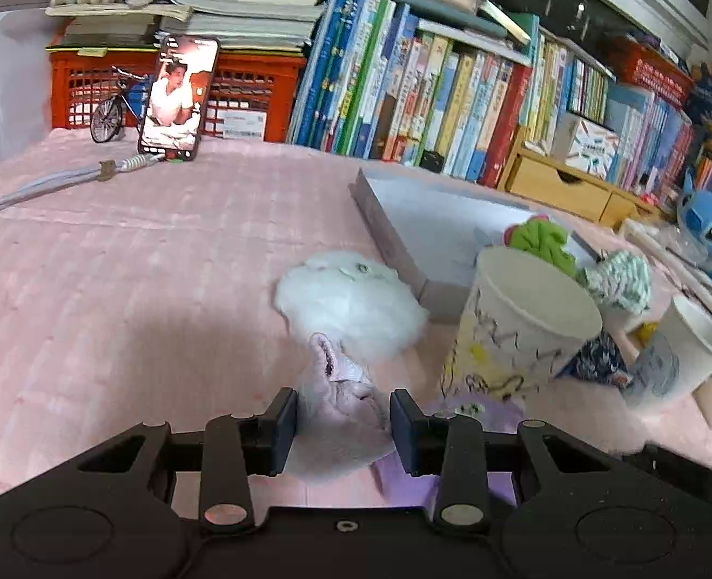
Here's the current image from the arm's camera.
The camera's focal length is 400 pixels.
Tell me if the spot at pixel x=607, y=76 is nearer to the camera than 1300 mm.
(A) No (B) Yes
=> (B) Yes
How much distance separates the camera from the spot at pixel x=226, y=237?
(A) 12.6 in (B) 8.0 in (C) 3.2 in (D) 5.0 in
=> (A) 12.6 in
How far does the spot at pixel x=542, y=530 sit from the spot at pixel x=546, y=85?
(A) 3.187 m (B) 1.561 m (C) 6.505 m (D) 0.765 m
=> (D) 0.765 m
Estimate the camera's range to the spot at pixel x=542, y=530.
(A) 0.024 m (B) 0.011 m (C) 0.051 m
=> (C) 0.051 m
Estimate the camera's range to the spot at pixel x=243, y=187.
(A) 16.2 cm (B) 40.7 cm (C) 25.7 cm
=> (B) 40.7 cm
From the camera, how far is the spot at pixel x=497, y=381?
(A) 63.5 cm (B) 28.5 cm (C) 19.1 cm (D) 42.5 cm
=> (C) 19.1 cm
